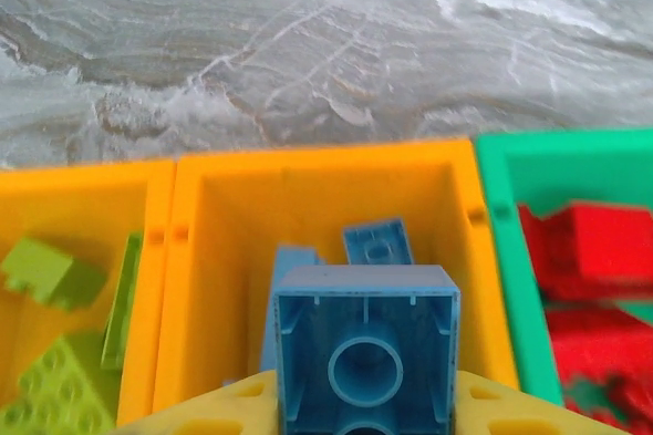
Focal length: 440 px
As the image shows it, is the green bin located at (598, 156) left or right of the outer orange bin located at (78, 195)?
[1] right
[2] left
1
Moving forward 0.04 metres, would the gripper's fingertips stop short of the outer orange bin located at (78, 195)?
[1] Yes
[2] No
1
